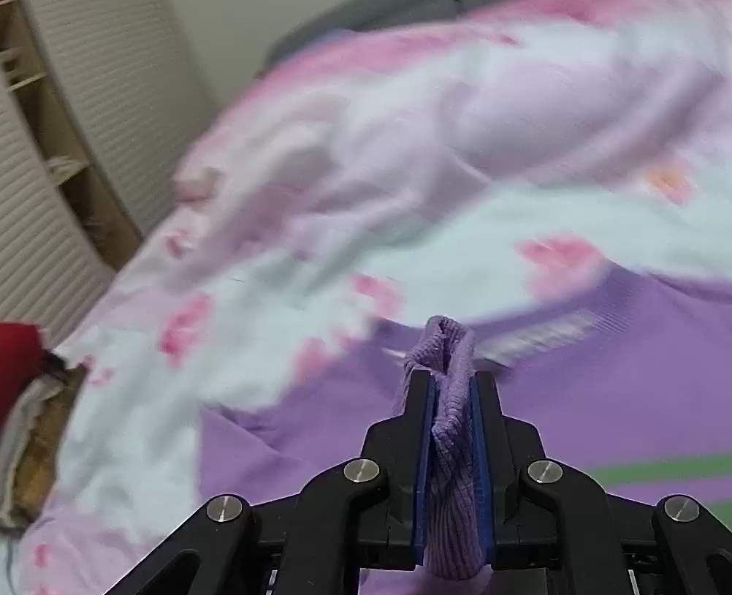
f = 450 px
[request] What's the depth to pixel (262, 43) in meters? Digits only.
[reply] 1.98
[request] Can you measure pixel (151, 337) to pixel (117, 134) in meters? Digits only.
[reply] 1.63
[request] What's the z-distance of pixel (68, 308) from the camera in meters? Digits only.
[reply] 1.30
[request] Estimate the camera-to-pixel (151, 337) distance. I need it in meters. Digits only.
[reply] 0.40
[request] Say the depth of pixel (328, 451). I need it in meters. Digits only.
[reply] 0.25
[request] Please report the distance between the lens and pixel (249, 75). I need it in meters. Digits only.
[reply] 2.09
